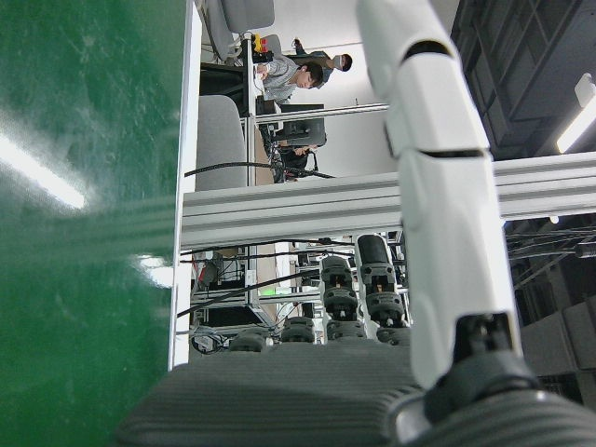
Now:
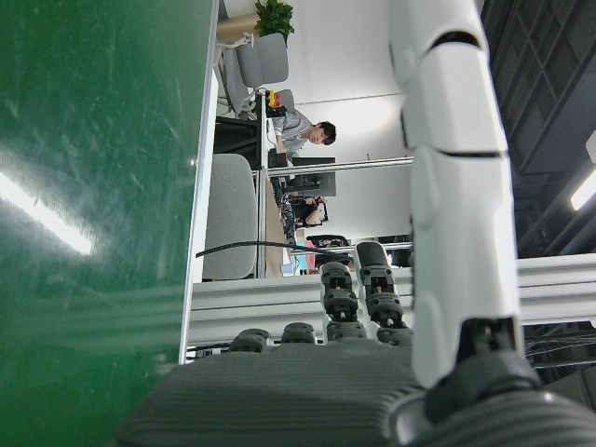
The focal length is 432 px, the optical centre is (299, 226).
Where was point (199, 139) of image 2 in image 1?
[187, 46]
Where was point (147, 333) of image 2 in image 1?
[149, 201]
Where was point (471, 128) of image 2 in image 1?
moved
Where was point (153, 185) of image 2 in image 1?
[146, 71]
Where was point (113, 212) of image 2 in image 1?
[113, 81]
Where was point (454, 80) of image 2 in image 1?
moved
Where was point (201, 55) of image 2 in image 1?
out of view
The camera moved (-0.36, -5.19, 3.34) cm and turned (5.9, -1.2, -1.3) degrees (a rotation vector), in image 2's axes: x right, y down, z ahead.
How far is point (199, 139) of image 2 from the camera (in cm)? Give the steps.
Match in image 1: (187, 46)
Lens distortion: small
Corrected for the turn = (187, 46) rotated by (-5.9, 1.2, 1.3) degrees = (204, 95)
Shift in y = 95 − 139 = -44 px
Pixels from centre = 95 − 226 = -131 px
Depth = (focal length × move down − pixels from centre × move ahead) / shift = (432 × (-5.19) − (-131) × 3.34) / (-44) = (-2242.08 − (-437.54)) / (-44) = -1804.54 / (-44) = 41.0 cm
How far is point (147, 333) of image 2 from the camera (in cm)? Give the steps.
Match in image 1: (149, 201)
Lens distortion: small
Corrected for the turn = (149, 201) rotated by (-5.9, 1.2, 1.3) degrees = (159, 242)
Shift in y = 242 − 333 = -91 px
Pixels from centre = 242 − 226 = 16 px
Depth = (focal length × move down − pixels from centre × move ahead) / shift = (432 × (-5.19) − 16 × 3.34) / (-91) = (-2242.08 − 53.44) / (-91) = -2295.52 / (-91) = 25.2 cm
